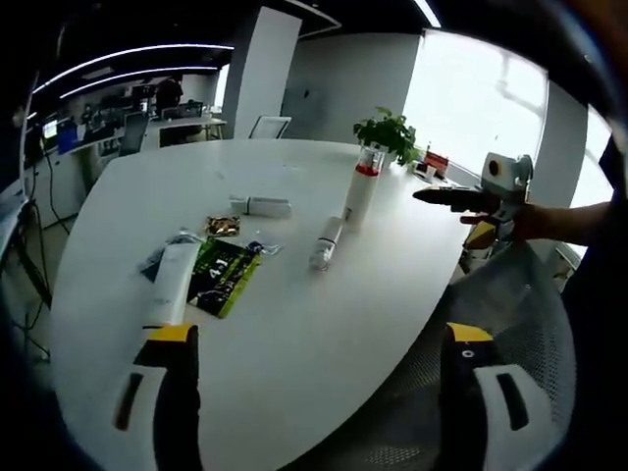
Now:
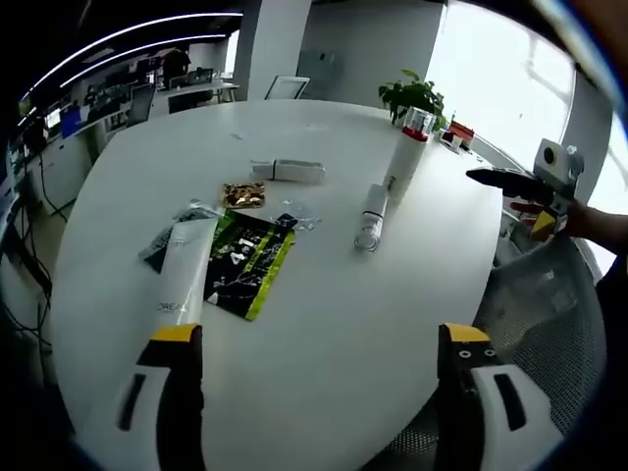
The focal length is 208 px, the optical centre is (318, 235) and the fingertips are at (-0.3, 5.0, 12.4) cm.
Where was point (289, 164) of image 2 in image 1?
[261, 201]
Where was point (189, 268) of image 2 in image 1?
[176, 280]
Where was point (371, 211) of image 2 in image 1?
[325, 238]
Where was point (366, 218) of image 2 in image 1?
[320, 243]
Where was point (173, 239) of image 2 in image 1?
[165, 258]
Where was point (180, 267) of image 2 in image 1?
[169, 278]
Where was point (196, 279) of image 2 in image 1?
[182, 288]
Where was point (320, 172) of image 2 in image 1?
[286, 208]
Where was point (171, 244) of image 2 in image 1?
[163, 262]
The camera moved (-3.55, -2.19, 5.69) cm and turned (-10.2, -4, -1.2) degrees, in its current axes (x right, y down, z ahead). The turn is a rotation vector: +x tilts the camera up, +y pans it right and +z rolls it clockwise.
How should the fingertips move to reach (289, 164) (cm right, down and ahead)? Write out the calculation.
In image 1: (261, 201)
Lens distortion: too large to triangulate
Estimated depth ≈ 31.9 cm
Right of the camera ≈ -4.5 cm
Down from the camera ≈ -11.4 cm
From the fingertips = (right, down, depth) - fingertips = (-4.5, -11.4, 31.9) - (-0.3, 5.0, 12.4) = (-4.2, -16.4, 19.5) cm
Is that point where the fingertips would close? no
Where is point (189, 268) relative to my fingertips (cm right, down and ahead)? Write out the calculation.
In image 1: (176, 280)
Lens distortion: too large to triangulate
Estimated depth ≈ 16.4 cm
Right of the camera ≈ -11.9 cm
Down from the camera ≈ 3.1 cm
From the fingertips = (right, down, depth) - fingertips = (-11.9, 3.1, 16.4) - (-0.3, 5.0, 12.4) = (-11.6, -1.9, 4.0) cm
Is that point where the fingertips would close? no
